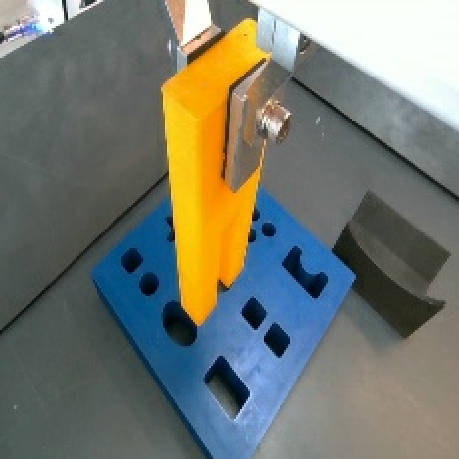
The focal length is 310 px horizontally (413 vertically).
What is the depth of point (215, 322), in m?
0.346
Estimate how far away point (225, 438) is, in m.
0.295
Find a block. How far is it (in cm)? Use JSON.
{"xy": [398, 267], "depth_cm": 43.3}
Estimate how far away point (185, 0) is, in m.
0.124
